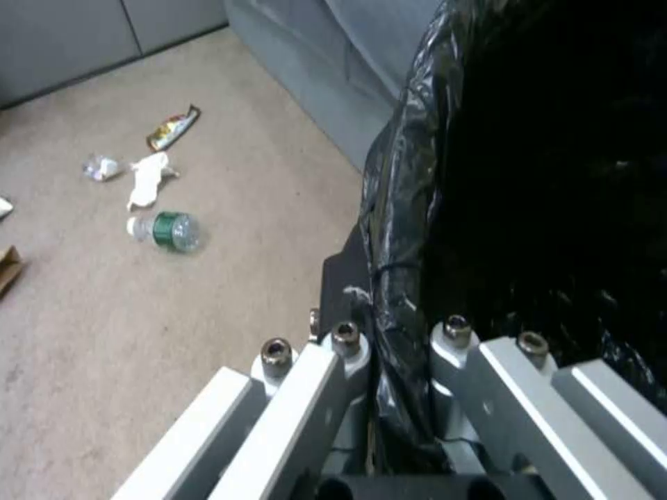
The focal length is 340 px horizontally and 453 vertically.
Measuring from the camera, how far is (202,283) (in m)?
0.65

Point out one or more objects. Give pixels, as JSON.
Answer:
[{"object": "crinkly black bag", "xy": [404, 229]}]

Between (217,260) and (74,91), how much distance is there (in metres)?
1.20

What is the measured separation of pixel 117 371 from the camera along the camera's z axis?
1.841ft

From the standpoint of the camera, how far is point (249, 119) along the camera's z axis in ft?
3.34

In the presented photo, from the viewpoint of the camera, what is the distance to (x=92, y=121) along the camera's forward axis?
3.869 feet

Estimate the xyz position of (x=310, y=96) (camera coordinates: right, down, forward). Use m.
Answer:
(-0.059, -0.315, 0.893)

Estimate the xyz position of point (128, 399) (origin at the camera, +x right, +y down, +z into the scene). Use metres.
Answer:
(-0.316, 0.165, 0.525)

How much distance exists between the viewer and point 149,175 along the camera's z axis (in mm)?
871

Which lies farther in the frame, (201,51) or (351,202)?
(201,51)

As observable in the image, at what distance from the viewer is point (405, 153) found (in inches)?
4.17

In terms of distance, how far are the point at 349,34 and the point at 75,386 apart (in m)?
0.62

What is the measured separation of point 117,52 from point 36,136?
17.26 inches

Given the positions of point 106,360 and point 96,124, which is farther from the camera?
point 96,124

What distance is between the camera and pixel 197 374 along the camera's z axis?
0.53m

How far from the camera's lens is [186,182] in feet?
2.85

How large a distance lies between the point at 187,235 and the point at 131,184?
0.33 m

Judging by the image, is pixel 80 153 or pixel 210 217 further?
pixel 80 153
